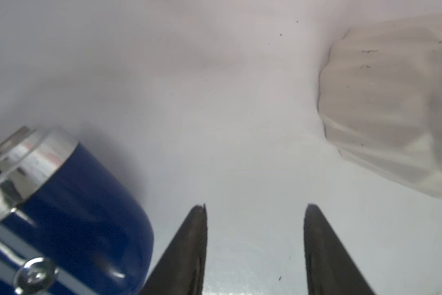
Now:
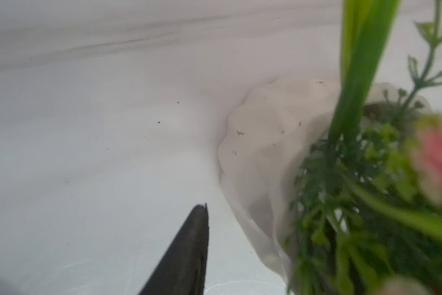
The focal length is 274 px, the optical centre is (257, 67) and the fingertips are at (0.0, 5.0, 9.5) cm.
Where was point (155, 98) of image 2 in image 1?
[280, 12]
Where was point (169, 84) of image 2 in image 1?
[292, 2]
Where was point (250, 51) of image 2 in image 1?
out of view
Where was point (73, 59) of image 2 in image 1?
out of view
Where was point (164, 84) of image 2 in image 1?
[289, 2]
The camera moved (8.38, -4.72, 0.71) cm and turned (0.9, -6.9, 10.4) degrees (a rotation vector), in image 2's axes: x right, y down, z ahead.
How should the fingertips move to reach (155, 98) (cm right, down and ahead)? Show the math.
Match in image 1: (280, 12)
Lens distortion: small
Corrected for the turn = (280, 12) rotated by (-0.9, 6.9, -10.4) degrees = (303, 9)
Parallax in x = 303 - 155 = 148 px
Pixels from centre = 303 - 257 = 46 px
Depth = (focal length · move right - pixels from centre · move ahead) / parallax = (274 · 8.38 - 46 · 0.71) / 148 = (2296.12 - 32.66) / 148 = 2263.46 / 148 = 15.3 cm
Right of the camera = (x - centre x) · depth / focal length = (155 - 257) · 15.3 / 274 = -5.7 cm
Down from the camera = (y - centre y) · depth / focal length = (98 - 67) · 15.3 / 274 = 1.7 cm
Offset = (right, down, depth) - fingertips = (-5.7, 1.7, 15.3) - (0.0, 5.0, 9.5) = (-5.7, -3.3, 5.8) cm
Between the fingers? no
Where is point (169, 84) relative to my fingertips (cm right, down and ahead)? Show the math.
Match in image 1: (292, 2)
Lens distortion: small
Corrected for the turn = (292, 2) rotated by (-0.9, 6.9, -10.4) degrees = (314, -3)
Parallax in x = 314 - 169 = 145 px
Pixels from centre = 314 - 257 = 57 px
Depth = (focal length · move right - pixels from centre · move ahead) / parallax = (274 · 8.38 - 57 · 0.71) / 145 = (2296.12 - 40.47) / 145 = 2255.65 / 145 = 15.6 cm
Right of the camera = (x - centre x) · depth / focal length = (169 - 257) · 15.6 / 274 = -5.0 cm
Down from the camera = (y - centre y) · depth / focal length = (84 - 67) · 15.6 / 274 = 1.0 cm
Offset = (right, down, depth) - fingertips = (-5.0, 1.0, 15.6) - (0.0, 5.0, 9.5) = (-5.0, -4.0, 6.1) cm
Between the fingers? no
